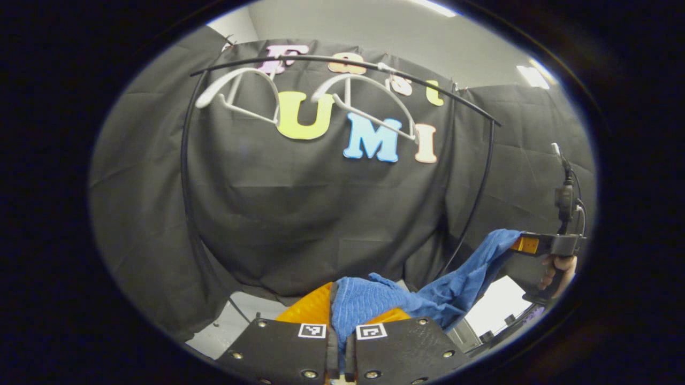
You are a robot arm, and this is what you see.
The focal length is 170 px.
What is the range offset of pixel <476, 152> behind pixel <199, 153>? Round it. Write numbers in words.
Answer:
Eighteen centimetres
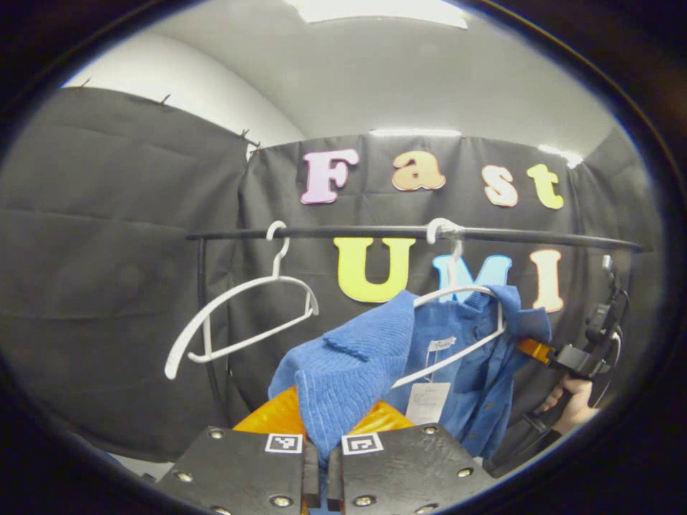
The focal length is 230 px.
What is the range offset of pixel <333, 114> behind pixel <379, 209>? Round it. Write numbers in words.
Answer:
One hundred thirty-two centimetres
